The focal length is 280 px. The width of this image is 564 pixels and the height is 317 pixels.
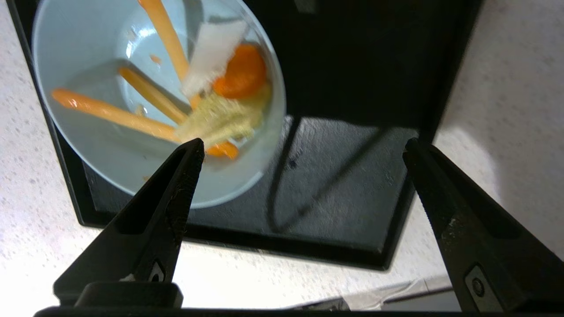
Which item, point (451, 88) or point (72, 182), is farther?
point (72, 182)

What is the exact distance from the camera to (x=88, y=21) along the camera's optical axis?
0.137 meters

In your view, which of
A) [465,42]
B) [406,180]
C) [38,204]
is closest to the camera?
[465,42]

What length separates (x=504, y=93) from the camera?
159mm

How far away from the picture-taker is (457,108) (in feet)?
0.541

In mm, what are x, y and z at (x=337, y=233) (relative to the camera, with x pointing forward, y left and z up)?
(213, -40, -55)

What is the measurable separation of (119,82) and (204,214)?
0.109 meters

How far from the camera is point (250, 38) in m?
0.150

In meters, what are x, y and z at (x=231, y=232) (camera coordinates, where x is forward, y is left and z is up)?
(0.223, 0.041, -0.057)

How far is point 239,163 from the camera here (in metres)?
0.156

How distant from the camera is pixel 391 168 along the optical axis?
185 mm

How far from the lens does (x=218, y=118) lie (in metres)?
0.157

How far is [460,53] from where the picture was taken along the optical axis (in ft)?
0.487

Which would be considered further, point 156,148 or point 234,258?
point 234,258

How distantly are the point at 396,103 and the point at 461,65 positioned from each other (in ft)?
0.125

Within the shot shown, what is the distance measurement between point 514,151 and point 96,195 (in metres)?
0.296

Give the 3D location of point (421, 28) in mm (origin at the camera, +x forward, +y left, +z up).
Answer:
(148, -72, 70)

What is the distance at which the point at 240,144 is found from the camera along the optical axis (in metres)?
0.162

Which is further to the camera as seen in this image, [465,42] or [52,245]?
[52,245]

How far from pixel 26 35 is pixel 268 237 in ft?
0.654

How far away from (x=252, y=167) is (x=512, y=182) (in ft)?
0.555

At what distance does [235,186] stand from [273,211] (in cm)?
7.1

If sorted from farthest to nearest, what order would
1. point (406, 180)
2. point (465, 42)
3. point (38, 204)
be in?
point (38, 204), point (406, 180), point (465, 42)
